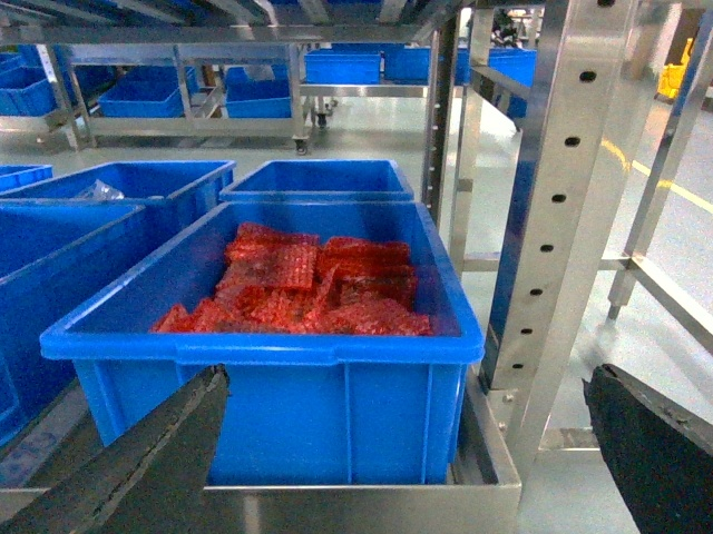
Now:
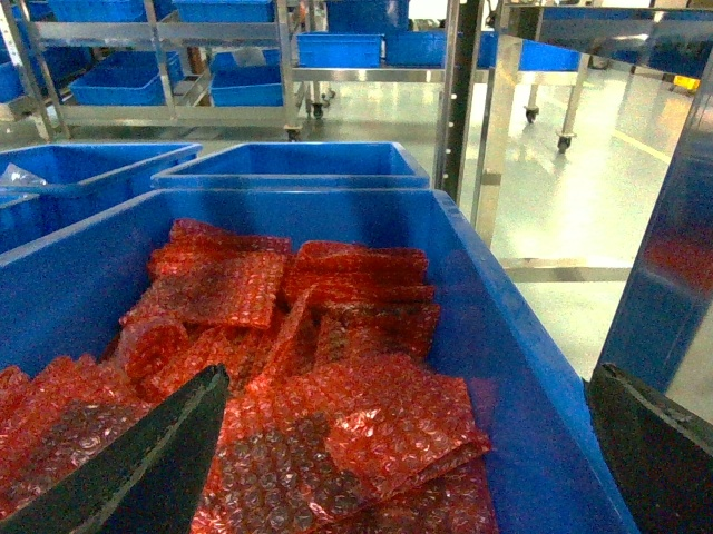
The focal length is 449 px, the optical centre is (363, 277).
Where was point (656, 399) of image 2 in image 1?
on the gripper
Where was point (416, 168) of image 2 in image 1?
[404, 186]
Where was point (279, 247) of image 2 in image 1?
[310, 241]
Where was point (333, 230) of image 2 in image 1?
[347, 230]
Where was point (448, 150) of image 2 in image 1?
[432, 168]
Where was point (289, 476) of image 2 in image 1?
hidden
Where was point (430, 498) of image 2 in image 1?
hidden
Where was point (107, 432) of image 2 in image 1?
[241, 331]
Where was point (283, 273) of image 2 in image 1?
[316, 257]
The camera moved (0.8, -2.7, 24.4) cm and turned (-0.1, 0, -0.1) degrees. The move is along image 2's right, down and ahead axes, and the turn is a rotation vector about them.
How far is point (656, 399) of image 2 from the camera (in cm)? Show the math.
In image 1: it moves with the camera, so can't triangulate
Estimated depth: about 8.7 cm
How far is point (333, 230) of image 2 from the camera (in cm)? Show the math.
In image 1: (347, 230)
Lens distortion: small
Without the rotation = (347, 230) rotated by (0.1, 0, 0.1) degrees = (347, 229)
Shift in x = 347 - 333 = 14 px
Pixels from centre = 347 - 363 = -16 px
Depth = (focal length * move right - pixels from centre * move ahead) / shift = (449 * 0.8 - (-16) * 24.4) / 14 = (359.2 - (-390.4)) / 14 = 749.6 / 14 = 53.5 cm
